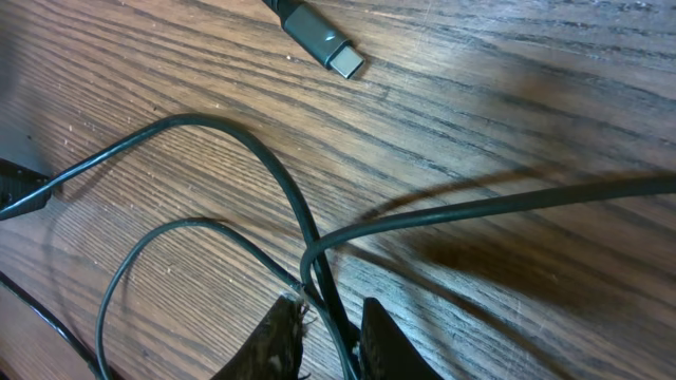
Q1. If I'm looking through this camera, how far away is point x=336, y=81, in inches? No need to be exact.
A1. 4 in.

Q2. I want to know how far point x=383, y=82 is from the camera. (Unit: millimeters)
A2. 103 mm.

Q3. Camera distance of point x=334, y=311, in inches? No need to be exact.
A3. 5 in.

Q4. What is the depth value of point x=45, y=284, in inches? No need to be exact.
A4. 10 in.

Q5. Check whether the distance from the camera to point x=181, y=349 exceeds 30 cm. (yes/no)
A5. No.

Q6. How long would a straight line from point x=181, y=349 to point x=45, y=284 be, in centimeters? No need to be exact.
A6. 14 cm.

